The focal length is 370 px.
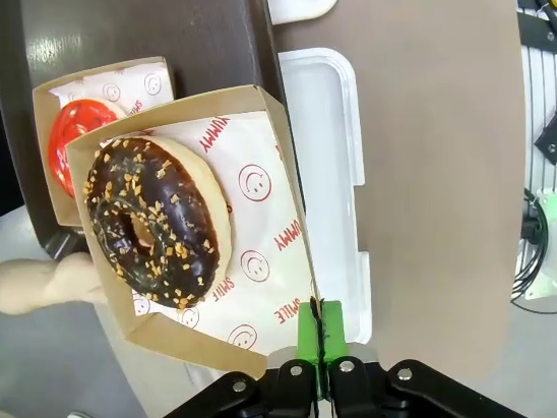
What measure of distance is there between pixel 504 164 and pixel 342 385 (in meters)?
0.487

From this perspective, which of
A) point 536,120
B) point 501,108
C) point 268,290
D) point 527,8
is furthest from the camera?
point 536,120

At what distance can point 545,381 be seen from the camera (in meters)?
1.303

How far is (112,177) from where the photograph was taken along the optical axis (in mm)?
165

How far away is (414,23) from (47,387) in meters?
3.227

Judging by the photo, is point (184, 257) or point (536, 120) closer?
point (184, 257)

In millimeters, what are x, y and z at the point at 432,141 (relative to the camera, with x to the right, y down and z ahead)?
(207, -92, 462)

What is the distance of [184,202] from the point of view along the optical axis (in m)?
0.151

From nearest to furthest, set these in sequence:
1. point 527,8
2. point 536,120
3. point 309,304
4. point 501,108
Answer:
point 309,304, point 501,108, point 527,8, point 536,120

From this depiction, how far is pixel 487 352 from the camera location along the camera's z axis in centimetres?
56.3

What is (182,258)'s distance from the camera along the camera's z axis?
0.157 metres

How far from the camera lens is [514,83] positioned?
0.415 m

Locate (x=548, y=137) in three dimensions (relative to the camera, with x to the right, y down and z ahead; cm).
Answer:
(49.4, -13.5, 54.0)

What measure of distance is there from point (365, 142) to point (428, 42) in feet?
0.532

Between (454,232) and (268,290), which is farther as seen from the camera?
(454,232)

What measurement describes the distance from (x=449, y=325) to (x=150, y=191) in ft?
1.861

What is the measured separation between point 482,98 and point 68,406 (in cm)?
321.6

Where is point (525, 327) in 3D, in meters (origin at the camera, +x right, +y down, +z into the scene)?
(1.026, 0.488, 1.228)

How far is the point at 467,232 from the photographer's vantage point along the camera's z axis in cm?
49.7

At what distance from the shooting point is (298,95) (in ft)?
1.497

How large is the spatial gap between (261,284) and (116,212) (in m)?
0.081

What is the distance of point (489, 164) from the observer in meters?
0.459
